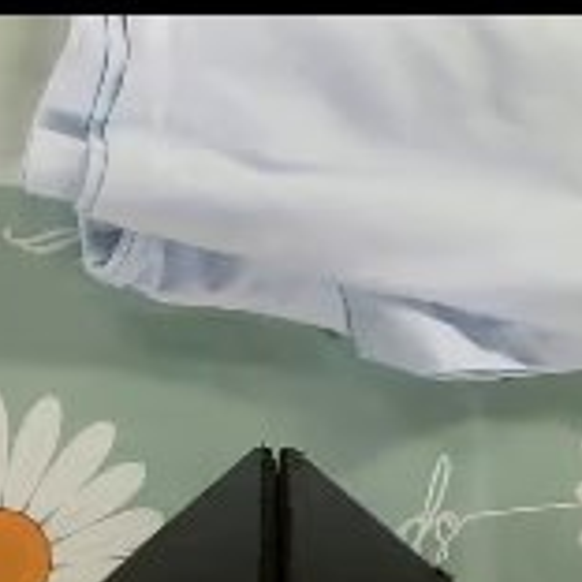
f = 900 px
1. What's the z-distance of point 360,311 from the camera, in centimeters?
The depth is 36.2 cm.
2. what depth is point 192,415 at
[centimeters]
About 33.5 cm.
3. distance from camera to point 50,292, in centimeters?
Approximately 31.8 cm.
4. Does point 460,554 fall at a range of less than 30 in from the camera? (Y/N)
Y
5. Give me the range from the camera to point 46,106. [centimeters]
Depth: 32.4 cm.
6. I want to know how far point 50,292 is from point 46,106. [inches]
It comes to 2.6 in.
